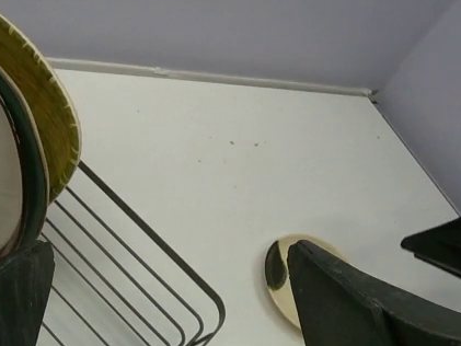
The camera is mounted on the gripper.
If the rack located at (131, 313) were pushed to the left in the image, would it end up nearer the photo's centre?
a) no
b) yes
a

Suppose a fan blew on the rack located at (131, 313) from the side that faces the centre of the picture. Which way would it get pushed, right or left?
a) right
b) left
b

